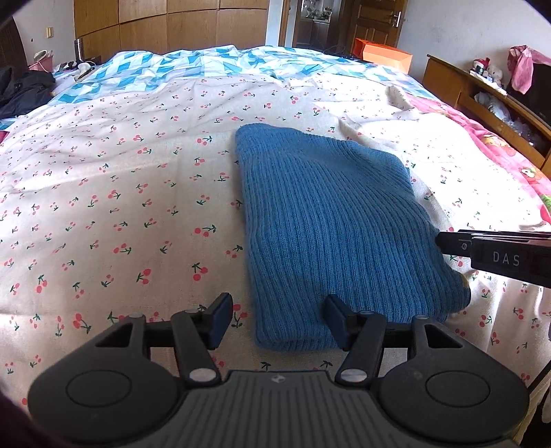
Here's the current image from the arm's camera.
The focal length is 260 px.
### Of the point at x=461, y=66 and the point at x=312, y=115, which one is farther from the camera? Answer in a sentence.
The point at x=461, y=66 lies farther out.

### Give me the direct distance from the point at x=461, y=66 to the point at x=312, y=115. In cm, please. Tell me briefly.
Around 196.4 cm.

### what is distance between the point at x=142, y=109 and the point at x=343, y=250
In cm, please. Tell me briefly.
~42.6 cm

